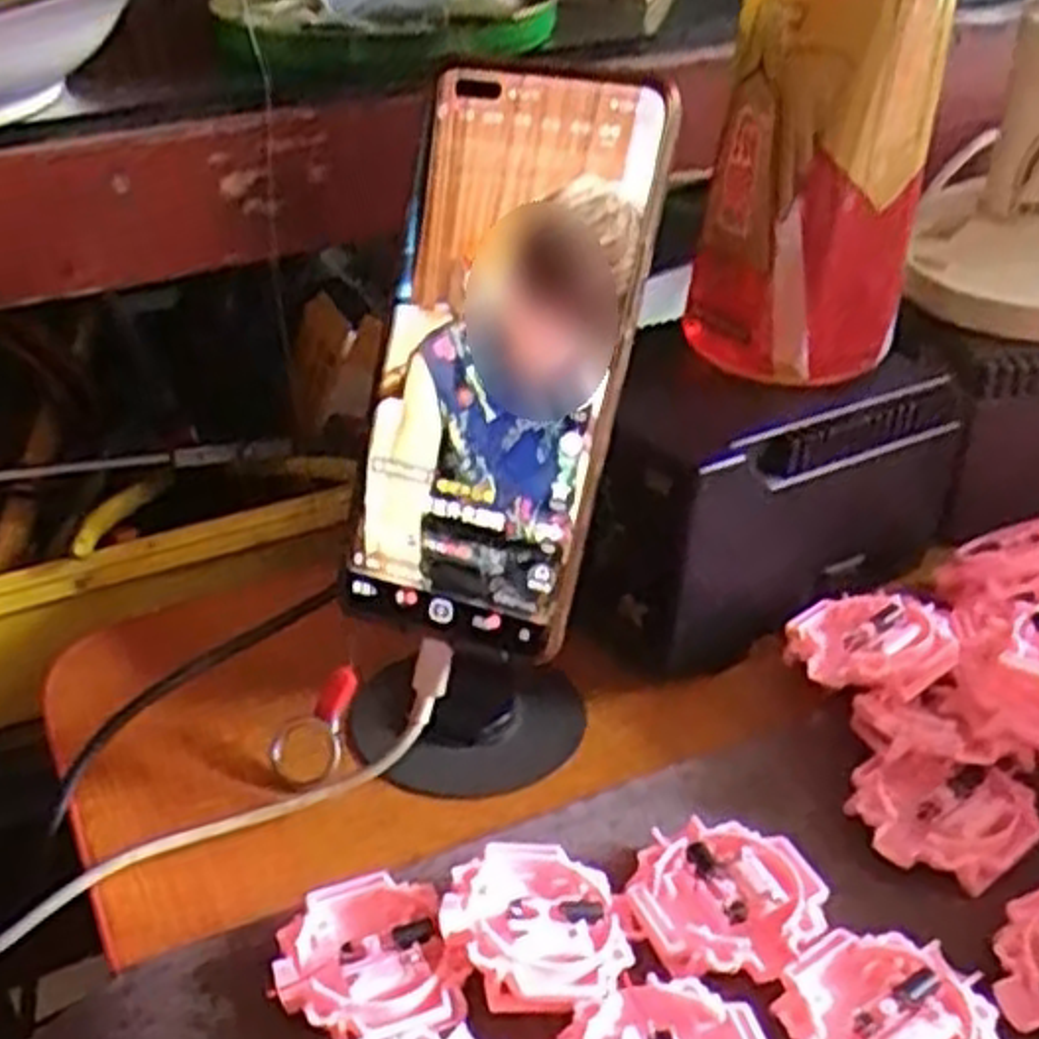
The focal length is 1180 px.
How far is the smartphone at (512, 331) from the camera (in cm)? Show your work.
Edges: (571, 70), (452, 644)
Physical span across the line of sight: about 17.5 cm
Span in pixels = sqrt((571 - 452)^2 + (644 - 70)^2) = 586 px
Distance from the camera = focal length * physical span / span in pixels = 1180 * 17.5 / 586 = 35.2 cm
